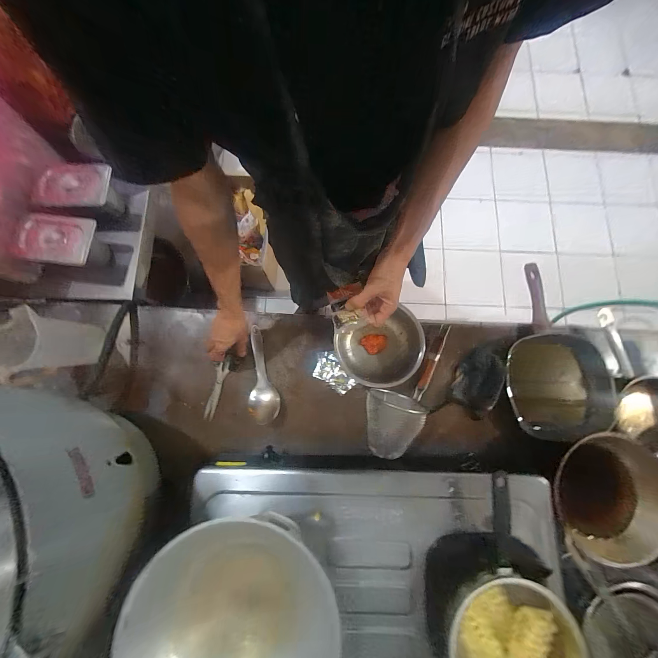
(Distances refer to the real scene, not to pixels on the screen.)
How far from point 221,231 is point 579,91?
2475 mm

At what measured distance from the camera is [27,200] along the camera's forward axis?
2.142 feet

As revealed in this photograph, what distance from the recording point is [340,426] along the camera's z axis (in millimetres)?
665

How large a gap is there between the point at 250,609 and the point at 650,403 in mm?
986

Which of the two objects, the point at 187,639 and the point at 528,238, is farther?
the point at 528,238

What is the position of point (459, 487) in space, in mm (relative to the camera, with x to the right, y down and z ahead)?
(244, 296, 519)

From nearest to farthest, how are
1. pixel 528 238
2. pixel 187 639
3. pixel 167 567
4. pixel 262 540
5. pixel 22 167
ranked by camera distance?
pixel 187 639, pixel 167 567, pixel 262 540, pixel 22 167, pixel 528 238

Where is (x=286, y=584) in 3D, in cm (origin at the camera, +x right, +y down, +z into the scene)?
(-7.8, 47.0, 51.2)

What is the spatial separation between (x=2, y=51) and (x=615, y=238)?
8.306 ft

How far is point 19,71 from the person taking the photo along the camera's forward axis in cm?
62.4

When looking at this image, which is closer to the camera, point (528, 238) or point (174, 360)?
point (174, 360)

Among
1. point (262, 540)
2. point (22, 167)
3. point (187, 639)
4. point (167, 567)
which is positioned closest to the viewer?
point (187, 639)

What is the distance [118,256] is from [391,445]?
0.865m

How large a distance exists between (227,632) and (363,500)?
300 mm

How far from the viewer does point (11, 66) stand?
610mm

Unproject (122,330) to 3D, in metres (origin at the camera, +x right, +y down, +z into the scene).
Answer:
(-0.512, 0.004, 0.690)

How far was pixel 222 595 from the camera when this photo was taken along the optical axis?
0.489 metres

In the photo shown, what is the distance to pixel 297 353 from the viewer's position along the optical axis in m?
0.710

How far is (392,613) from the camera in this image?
49.5 centimetres

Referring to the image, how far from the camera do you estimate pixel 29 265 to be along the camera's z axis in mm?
690

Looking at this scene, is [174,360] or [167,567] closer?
[167,567]

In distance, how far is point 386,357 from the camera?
71.8 centimetres

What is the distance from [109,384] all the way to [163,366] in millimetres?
118
